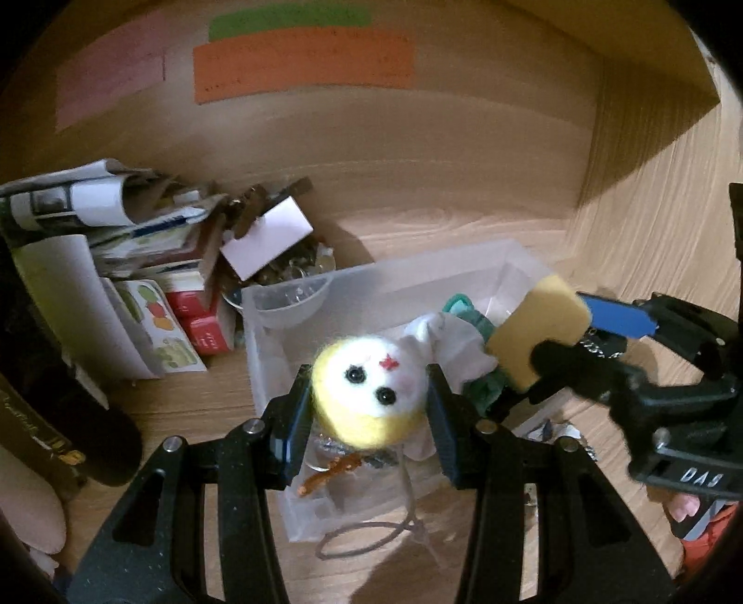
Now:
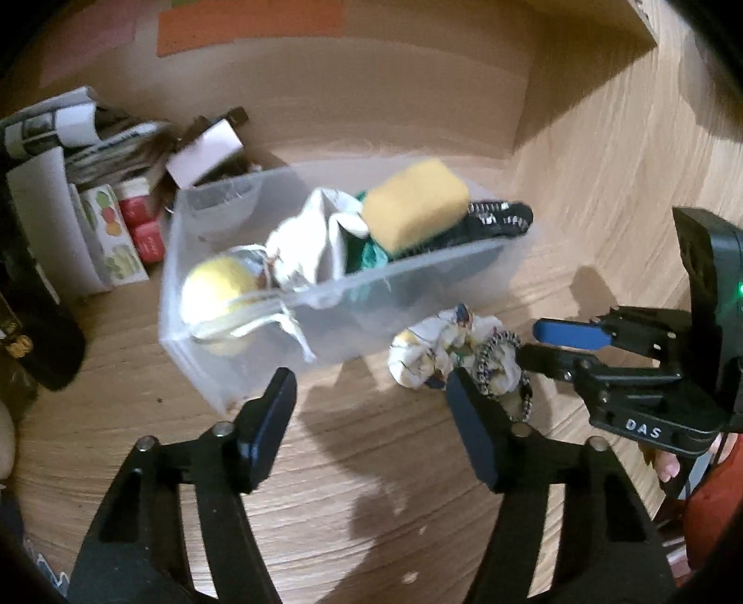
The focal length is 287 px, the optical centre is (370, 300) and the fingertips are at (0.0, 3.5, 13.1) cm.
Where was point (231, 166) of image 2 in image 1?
[296, 248]
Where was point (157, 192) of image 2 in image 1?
[211, 280]
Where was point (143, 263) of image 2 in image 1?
[200, 355]
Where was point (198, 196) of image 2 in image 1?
[265, 293]
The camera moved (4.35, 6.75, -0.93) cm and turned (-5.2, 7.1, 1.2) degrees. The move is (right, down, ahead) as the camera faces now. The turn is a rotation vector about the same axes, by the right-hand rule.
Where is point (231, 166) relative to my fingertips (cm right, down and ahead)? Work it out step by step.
Match in image 1: (296, 248)
Lens distortion: too large to triangulate
Estimated depth ≈ 23.7 cm
Right of the camera ≈ -13.8 cm
Down from the camera ≈ -13.3 cm
From the fingertips = (right, down, depth) - fingertips = (-13.8, -13.3, 23.7) - (0.0, 3.5, 13.1) = (-13.8, -16.8, 10.6) cm
Would closing now pinch that exact spot? no
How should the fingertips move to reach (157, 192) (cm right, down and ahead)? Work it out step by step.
Match in image 1: (211, 280)
Lens distortion: too large to triangulate
Estimated depth ≈ 19.2 cm
Right of the camera ≈ -19.3 cm
Down from the camera ≈ -9.8 cm
From the fingertips = (right, down, depth) - fingertips = (-19.3, -9.8, 19.2) - (0.0, 3.5, 13.1) = (-19.3, -13.3, 6.1) cm
Would closing now pinch that exact spot? no
